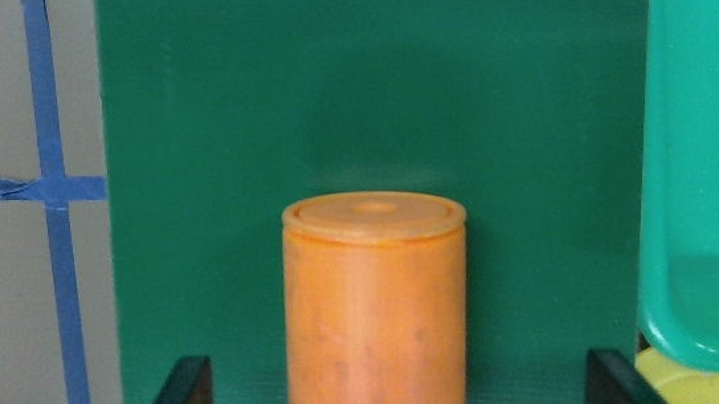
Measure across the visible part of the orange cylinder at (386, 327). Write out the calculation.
Actual size: about 4.2 cm
Opposite edges: (286, 327), (464, 327)
Size in the image = 464 - 286 = 178 px
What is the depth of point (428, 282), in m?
0.137
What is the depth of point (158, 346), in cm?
17.9
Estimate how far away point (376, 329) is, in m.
0.134
